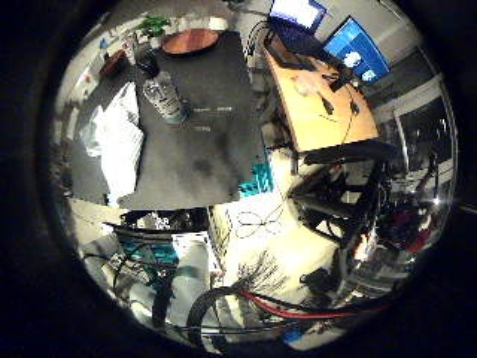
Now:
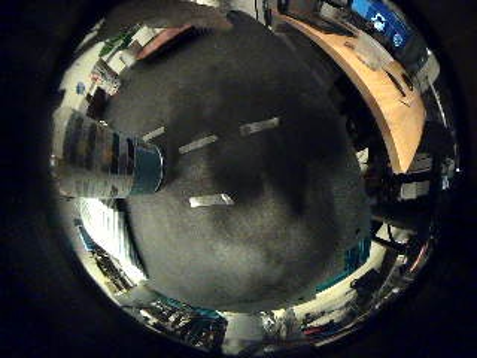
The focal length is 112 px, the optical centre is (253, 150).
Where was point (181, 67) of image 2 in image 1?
[196, 74]
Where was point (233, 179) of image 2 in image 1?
[211, 123]
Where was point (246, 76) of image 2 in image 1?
[225, 90]
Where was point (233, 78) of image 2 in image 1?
[219, 89]
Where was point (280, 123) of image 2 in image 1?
[231, 110]
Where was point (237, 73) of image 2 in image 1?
[222, 88]
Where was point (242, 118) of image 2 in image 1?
[219, 105]
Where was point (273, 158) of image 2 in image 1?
[226, 119]
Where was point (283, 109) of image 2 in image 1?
[234, 106]
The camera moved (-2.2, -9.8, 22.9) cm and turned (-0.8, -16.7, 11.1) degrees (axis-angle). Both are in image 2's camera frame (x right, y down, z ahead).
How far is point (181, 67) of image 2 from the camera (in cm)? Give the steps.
Same point in image 1: (196, 74)
Lens distortion: too large to triangulate
Depth by eye ≈ 15.1 cm
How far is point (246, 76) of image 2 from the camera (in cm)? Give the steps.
Same point in image 1: (225, 90)
Lens distortion: too large to triangulate
Depth by eye ≈ 13.3 cm
